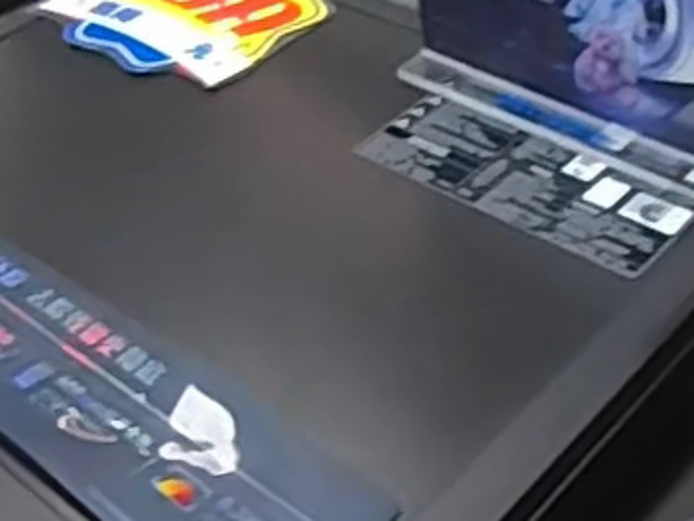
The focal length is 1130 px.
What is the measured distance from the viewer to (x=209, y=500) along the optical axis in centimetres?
52.0

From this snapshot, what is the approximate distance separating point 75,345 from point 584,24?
345 mm

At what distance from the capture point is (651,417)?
658 mm

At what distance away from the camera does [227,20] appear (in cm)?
86.5

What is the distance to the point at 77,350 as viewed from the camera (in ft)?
1.99

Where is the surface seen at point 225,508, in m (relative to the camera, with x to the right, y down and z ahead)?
(-0.055, 0.112, 0.517)

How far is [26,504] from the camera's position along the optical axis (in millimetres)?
532

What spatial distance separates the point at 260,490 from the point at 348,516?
4.4cm

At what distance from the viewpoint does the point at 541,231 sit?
645 millimetres

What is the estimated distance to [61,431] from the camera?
55.9cm

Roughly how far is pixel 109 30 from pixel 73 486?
1.432ft

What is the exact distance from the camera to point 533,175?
0.69m

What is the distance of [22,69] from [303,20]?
0.685ft

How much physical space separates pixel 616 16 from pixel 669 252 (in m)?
0.14

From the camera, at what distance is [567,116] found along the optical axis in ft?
2.35

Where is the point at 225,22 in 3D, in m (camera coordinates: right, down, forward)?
(-0.093, -0.182, 0.860)

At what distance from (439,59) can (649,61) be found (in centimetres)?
17.4

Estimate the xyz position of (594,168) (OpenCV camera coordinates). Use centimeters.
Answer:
(14.9, -5.6, 68.1)
